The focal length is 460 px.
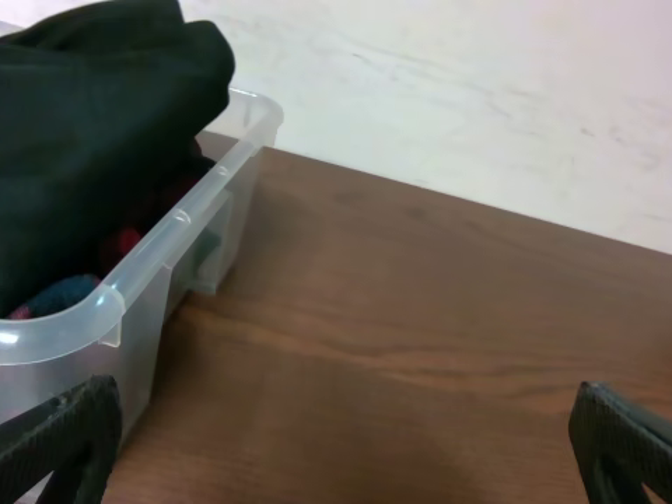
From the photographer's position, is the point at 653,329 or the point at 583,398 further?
the point at 653,329

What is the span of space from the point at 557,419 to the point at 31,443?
35.2 cm

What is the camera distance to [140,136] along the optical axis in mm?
214

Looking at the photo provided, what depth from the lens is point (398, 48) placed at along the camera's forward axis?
1.732ft

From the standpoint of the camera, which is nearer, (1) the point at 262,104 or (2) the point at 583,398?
(2) the point at 583,398

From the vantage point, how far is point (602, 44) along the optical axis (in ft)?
1.66

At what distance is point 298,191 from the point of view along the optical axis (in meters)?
0.53

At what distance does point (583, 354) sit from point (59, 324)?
16.26 inches

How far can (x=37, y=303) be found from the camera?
6.96 inches

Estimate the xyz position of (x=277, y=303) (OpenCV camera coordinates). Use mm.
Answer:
(-47, 41, 369)

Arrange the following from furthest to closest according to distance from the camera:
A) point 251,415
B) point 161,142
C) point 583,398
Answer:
point 251,415 → point 161,142 → point 583,398

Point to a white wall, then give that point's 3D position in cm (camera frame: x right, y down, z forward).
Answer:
(532, 98), at (23.9, -18.6, 54.3)

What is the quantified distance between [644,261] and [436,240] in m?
0.32

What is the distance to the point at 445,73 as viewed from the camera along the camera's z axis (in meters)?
0.54

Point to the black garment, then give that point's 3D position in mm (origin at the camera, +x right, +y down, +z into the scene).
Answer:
(42, 133), at (-123, -50, 192)

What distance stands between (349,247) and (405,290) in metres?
0.07

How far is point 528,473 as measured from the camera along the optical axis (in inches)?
11.45

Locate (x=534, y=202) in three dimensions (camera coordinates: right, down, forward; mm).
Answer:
(272, -68, 614)

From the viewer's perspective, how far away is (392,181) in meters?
0.62
